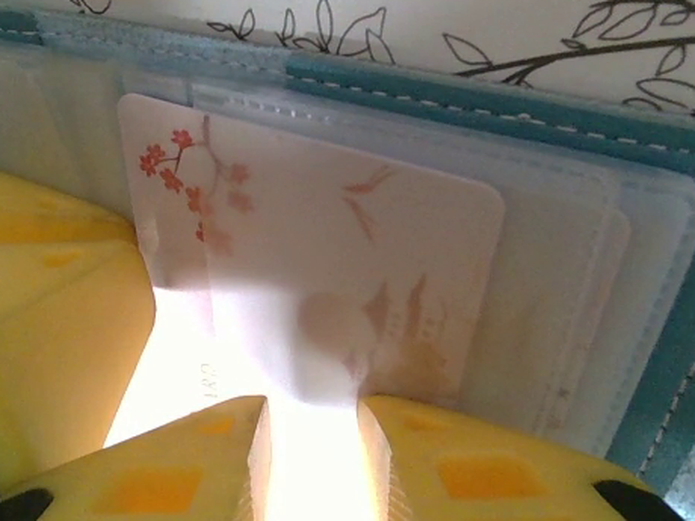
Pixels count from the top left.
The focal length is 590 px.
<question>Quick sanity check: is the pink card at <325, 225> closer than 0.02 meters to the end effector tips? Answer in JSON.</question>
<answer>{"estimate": false}</answer>
